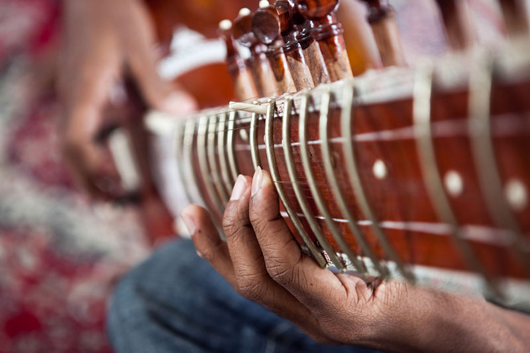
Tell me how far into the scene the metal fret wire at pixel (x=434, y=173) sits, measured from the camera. 30.2 cm.
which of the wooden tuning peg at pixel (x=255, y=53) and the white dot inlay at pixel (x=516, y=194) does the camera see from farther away The wooden tuning peg.
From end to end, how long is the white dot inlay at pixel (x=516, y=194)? 1.2 cm.
